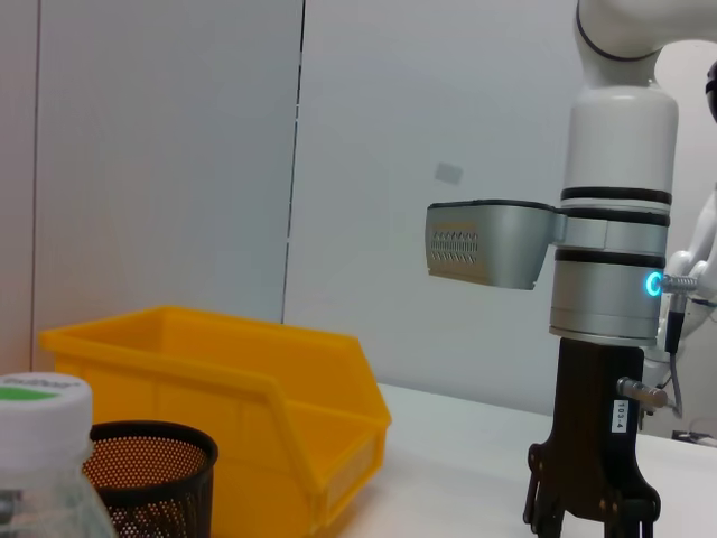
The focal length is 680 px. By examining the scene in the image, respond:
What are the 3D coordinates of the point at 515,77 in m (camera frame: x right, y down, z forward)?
(0.184, -0.216, 0.764)

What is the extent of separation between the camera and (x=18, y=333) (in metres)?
0.491

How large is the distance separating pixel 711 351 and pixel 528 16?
6.107 feet

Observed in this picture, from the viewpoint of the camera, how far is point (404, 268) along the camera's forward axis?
0.830 metres

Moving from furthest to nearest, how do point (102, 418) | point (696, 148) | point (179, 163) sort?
point (696, 148) > point (179, 163) > point (102, 418)

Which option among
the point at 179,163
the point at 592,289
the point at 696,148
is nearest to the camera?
the point at 592,289

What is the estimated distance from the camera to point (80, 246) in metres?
0.534

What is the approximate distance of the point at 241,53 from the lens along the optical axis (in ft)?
2.344

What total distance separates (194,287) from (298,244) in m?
0.210

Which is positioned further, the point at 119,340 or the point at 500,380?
the point at 500,380

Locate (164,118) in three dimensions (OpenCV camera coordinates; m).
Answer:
(-0.166, -0.137, 0.611)

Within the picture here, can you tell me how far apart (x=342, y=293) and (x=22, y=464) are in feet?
2.277

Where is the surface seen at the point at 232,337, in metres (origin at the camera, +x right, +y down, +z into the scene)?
(-0.098, 0.055, 0.567)

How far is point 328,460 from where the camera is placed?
1.756ft

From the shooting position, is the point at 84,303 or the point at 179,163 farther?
the point at 179,163

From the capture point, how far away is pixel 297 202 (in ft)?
2.832

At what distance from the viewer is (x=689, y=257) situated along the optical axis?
1962 millimetres

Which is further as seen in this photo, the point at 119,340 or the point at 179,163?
the point at 179,163

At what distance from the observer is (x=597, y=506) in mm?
397

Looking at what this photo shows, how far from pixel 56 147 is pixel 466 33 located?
0.474m

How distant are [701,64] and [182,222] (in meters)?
2.134

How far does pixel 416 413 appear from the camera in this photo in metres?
0.736

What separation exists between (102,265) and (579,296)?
37.3 cm
